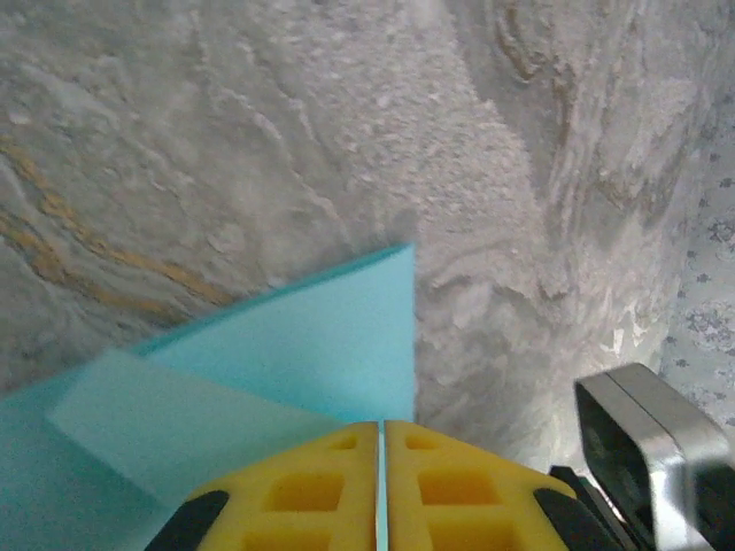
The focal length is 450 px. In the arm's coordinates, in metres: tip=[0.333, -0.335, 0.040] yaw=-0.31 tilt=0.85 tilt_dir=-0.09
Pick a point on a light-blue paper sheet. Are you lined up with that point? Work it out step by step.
Light-blue paper sheet: at (110, 441)
Spot straight below the gripper: (309, 405)
Offset right in the picture ≈ -0.045 m
Offset up in the picture ≈ 0.021 m (as if seen from straight overhead; perspective puts the point's pixel below the landing spot)
Picture right, in the arm's axes = (cos(yaw), sin(yaw)) = (cos(-0.31), sin(-0.31)) = (0.952, -0.305)
Picture up, in the arm's axes = (-sin(yaw), cos(yaw)) = (0.305, 0.952)
Move = offset right × picture right + offset up × picture up = -0.045 × (0.952, -0.305) + 0.021 × (0.305, 0.952) = (-0.036, 0.034) m
New position = tip + move = (0.333, -0.335) + (-0.036, 0.034) = (0.297, -0.301) m
Length of the move = √((-0.036)² + 0.034²) = 0.050 m
Lined up (within 0.02 m)? 0.050 ≥ 0.02, so no
